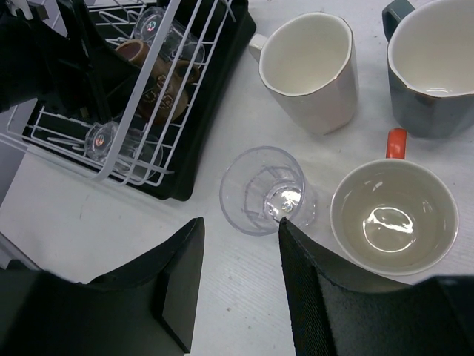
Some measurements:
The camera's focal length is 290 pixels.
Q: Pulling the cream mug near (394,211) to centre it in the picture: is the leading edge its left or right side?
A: Left
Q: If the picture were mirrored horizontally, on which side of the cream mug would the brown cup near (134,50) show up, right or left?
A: Right
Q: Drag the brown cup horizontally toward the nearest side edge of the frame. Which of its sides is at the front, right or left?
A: Left
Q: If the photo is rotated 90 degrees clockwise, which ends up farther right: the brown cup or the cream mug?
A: The brown cup
